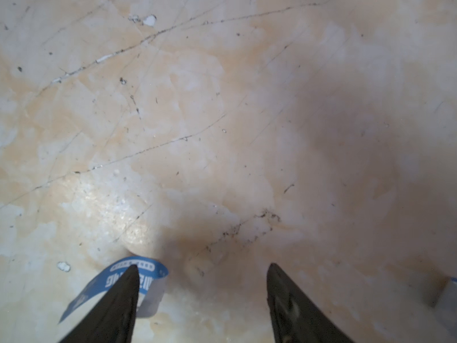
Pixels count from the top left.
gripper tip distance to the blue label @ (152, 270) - 3.3 centimeters
